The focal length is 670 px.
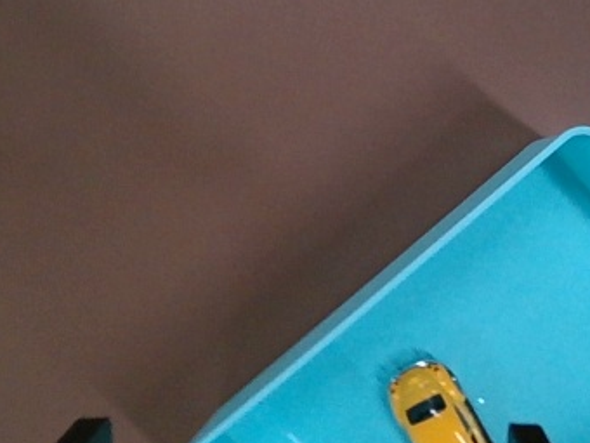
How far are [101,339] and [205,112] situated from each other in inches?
7.00

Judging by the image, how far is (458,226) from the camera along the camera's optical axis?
1.114ft

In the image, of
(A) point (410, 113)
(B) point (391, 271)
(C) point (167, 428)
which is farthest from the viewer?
(C) point (167, 428)

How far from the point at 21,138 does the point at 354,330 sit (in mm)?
262

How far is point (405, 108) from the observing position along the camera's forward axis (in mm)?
426

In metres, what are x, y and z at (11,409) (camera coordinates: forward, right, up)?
(0.512, -0.204, -0.135)

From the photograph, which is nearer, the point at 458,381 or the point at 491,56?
the point at 491,56

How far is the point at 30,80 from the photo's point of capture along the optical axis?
1.527 feet

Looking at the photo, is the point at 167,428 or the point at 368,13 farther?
the point at 167,428

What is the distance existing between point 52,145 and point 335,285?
0.703 feet

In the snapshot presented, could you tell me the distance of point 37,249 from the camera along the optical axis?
19.14 inches

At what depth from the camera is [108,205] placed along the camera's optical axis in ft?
1.547

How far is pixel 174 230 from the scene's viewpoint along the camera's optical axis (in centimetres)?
46.7

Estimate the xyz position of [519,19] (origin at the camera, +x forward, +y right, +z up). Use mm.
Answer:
(404, 141, 126)

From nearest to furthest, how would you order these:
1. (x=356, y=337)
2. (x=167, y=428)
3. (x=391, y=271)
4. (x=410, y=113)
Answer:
(x=391, y=271) < (x=410, y=113) < (x=356, y=337) < (x=167, y=428)

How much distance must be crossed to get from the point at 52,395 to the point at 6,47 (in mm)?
245

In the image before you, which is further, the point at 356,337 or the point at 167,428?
the point at 167,428

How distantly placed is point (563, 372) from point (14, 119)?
16.04 inches

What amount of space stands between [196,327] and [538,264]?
9.27 inches

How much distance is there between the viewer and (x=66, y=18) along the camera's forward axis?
1.488 ft

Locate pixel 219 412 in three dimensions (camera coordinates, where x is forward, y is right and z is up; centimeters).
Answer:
(45.9, -4.9, -12.7)

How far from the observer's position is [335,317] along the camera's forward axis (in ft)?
1.401

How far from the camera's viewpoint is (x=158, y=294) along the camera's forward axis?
0.477 metres
